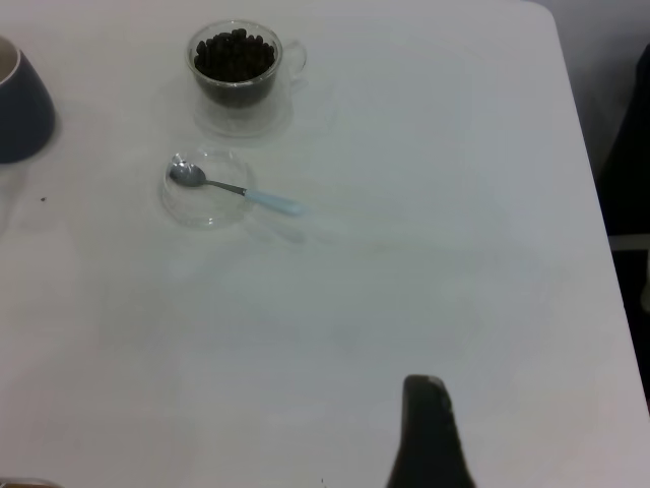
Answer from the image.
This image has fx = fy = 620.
Prompt: How far would I have to move to get from the coffee cup @ (237,66) to the spoon @ (240,191) in a straight line (m)?
Response: about 0.116 meters

Prompt: Not the pixel distance, the real one: how far is the spot at (450,298) from the lid @ (203,203) (m)?
Response: about 0.234 meters

Prompt: From where this photo was taken, how far away is the spoon @ (240,191) (m)?
Response: about 0.570 meters

Prompt: What is the distance between the camera and the spot at (450,298) (m)?
Response: about 0.519 meters

Prompt: How far back from the lens is the spot at (475,164) (m)?
Response: about 0.597 meters

Prompt: what is distance of the coffee cup @ (237,66) to the camera
Use m.
Response: about 0.574 meters

Prompt: The spot at (70,234) and the spot at (146,98): which one is nearer to the camera?
Response: the spot at (70,234)

